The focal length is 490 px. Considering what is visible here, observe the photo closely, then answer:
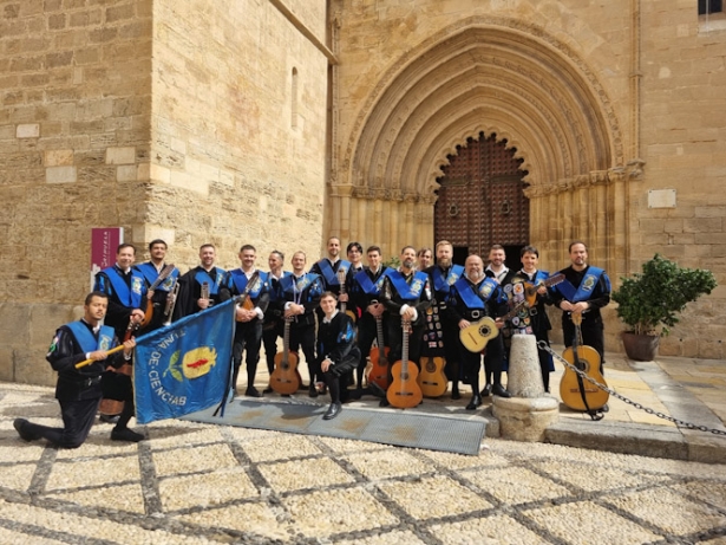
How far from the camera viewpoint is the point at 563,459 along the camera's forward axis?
3.81 meters

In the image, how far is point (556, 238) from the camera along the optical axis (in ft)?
31.8

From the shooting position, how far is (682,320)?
8258 millimetres

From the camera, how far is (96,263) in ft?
19.4

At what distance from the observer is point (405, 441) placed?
411 cm

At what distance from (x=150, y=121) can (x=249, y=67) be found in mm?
2436

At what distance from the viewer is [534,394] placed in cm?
433

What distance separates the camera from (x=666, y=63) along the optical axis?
841 cm

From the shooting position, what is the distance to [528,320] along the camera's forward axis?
4945 millimetres

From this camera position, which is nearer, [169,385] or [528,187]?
[169,385]

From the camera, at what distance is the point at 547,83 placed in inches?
375

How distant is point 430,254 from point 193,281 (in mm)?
2635

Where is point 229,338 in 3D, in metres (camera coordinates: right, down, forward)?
(-1.21, 0.60, 4.48)

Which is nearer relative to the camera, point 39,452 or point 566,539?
point 566,539

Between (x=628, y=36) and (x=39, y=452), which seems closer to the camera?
(x=39, y=452)

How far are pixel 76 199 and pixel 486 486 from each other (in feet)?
18.6

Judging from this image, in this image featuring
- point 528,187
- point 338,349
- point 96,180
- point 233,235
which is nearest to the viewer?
point 338,349

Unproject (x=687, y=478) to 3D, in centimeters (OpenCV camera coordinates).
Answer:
(230, 146, 349)

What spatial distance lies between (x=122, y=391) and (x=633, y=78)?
9113 millimetres

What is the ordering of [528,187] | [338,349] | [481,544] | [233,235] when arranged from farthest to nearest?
1. [528,187]
2. [233,235]
3. [338,349]
4. [481,544]

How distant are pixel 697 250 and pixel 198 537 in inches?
342

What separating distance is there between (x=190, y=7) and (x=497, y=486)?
259 inches

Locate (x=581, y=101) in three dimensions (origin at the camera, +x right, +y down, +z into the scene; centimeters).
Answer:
(406, -318, 916)
